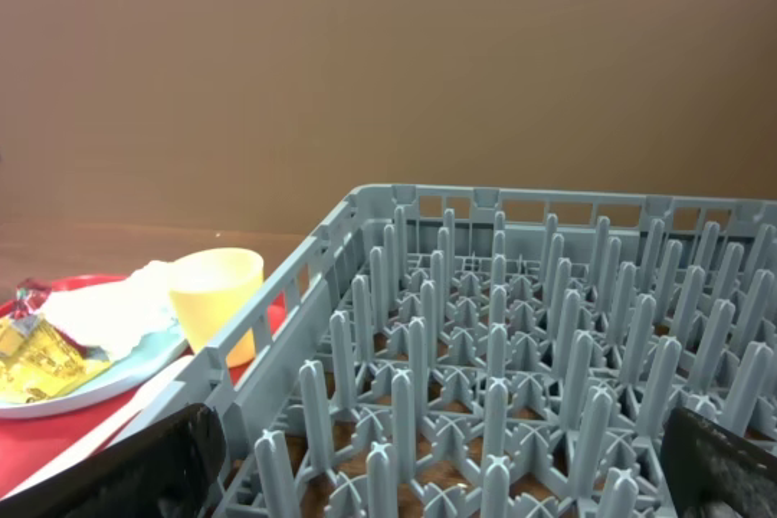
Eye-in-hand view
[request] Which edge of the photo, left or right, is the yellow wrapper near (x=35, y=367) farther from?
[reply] right
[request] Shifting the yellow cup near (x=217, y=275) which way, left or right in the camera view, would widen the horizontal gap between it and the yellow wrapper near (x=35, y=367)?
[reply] right
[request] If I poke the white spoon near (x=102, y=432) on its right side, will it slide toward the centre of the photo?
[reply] no
